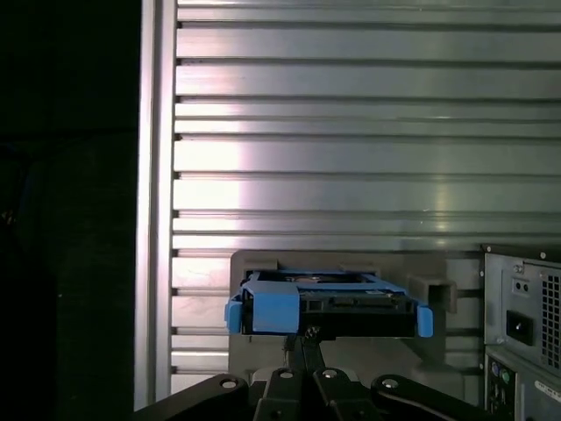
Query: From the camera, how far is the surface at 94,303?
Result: About 44.7 inches
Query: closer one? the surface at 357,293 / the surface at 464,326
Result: The surface at 357,293
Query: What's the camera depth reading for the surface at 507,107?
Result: About 14.1 inches
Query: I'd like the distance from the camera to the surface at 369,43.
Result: About 14.1 inches
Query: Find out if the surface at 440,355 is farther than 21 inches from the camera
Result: No
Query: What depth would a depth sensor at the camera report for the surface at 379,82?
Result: About 14.1 inches
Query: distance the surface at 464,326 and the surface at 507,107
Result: About 9.1 inches
